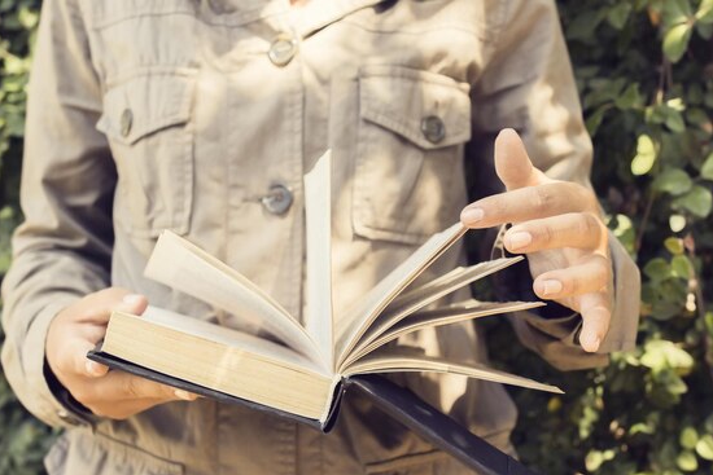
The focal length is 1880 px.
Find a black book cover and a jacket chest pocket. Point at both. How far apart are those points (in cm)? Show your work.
Black book cover: at (394, 409), depth: about 115.2 cm
Jacket chest pocket: at (409, 153), depth: about 132.7 cm
Offset across the image: about 16.9 cm
Depth offset = 132.7 - 115.2 = 17.5 cm
Total distance = sqrt(offset across the image^2 + depth offset^2) = sqrt(16.9^2 + 17.5^2) = 24.3 cm
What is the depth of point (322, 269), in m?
1.180
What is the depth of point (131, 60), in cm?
135.4
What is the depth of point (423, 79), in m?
1.329
